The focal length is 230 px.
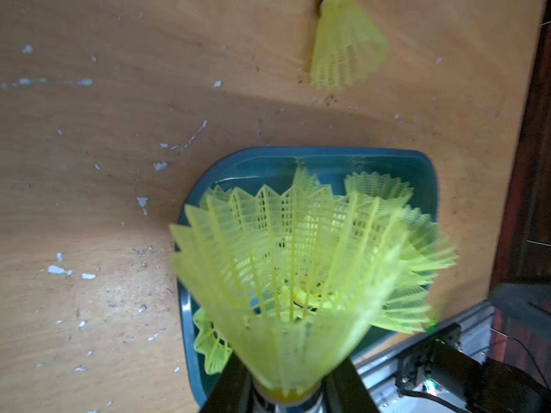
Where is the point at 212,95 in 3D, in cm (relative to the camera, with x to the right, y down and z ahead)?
(-4.6, -7.8, 17.5)

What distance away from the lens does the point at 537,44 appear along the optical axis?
1.517 ft

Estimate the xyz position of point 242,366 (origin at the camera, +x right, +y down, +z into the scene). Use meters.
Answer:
(-0.010, 0.046, 0.071)

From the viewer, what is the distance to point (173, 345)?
188 mm

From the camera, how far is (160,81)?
6.22 inches

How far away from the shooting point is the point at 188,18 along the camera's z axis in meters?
0.16

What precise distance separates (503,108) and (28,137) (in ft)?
2.17

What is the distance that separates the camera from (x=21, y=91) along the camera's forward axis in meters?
0.13

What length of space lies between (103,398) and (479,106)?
1.932 feet

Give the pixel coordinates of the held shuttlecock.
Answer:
[288, 272]

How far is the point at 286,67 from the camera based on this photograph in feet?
0.66

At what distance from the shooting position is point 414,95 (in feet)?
0.96

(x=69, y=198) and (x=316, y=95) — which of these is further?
(x=316, y=95)

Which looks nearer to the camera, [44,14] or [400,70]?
[44,14]

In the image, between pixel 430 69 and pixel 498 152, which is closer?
pixel 430 69

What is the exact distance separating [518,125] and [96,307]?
744 mm

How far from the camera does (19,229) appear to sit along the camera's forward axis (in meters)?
0.14

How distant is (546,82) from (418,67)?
0.44 meters
